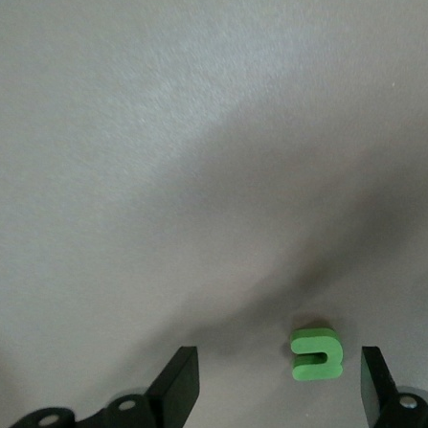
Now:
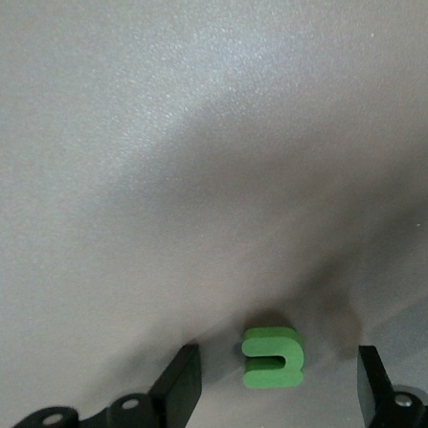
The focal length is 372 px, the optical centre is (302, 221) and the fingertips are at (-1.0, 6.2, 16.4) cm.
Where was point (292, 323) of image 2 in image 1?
[330, 324]
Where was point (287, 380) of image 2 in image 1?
[329, 373]
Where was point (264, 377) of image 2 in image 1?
[310, 371]
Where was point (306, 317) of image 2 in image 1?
[342, 318]
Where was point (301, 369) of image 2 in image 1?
[340, 363]
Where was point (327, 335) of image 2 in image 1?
[360, 333]
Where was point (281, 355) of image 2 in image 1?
[324, 351]
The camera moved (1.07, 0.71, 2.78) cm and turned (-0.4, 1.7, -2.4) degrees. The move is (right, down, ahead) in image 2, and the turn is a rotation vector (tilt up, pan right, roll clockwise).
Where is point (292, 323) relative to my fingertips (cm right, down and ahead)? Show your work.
In image 1: (330, 324)
Lens distortion: small
Without the rotation = (330, 324) rotated by (0.4, -1.7, 2.4) degrees = (315, 322)
Parallax in x = 315 - 292 = 23 px
Pixels from centre = 315 - 302 = 13 px
Depth = (focal length * move right - pixels from centre * move ahead) / parallax = (372 * 1.07 - 13 * 2.78) / 23 = (398.04 - 36.14) / 23 = 361.9 / 23 = 15.7 cm
Right of the camera = (x - centre x) * depth / focal length = (292 - 302) * 15.7 / 372 = -0.4 cm
Down from the camera = (y - centre y) * depth / focal length = (323 - 221) * 15.7 / 372 = 4.3 cm
From the fingertips = (right, down, depth) - fingertips = (-0.4, 4.3, 15.7) - (-1.0, 6.2, 16.4) = (0.6, -1.9, -0.7) cm
Between the fingers? no
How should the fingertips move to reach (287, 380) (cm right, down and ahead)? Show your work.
In image 1: (329, 373)
Lens distortion: small
Without the rotation = (329, 373) rotated by (0.4, -1.7, 2.4) degrees = (312, 371)
Parallax in x = 312 - 287 = 25 px
Pixels from centre = 312 - 302 = 10 px
Depth = (focal length * move right - pixels from centre * move ahead) / parallax = (372 * 1.07 - 10 * 2.78) / 25 = (398.04 - 27.8) / 25 = 370.24 / 25 = 14.8 cm
Right of the camera = (x - centre x) * depth / focal length = (287 - 302) * 14.8 / 372 = -0.6 cm
Down from the camera = (y - centre y) * depth / focal length = (380 - 221) * 14.8 / 372 = 6.3 cm
From the fingertips = (right, down, depth) - fingertips = (-0.6, 6.3, 14.8) - (-1.0, 6.2, 16.4) = (0.4, 0.1, -1.6) cm
Between the fingers? yes
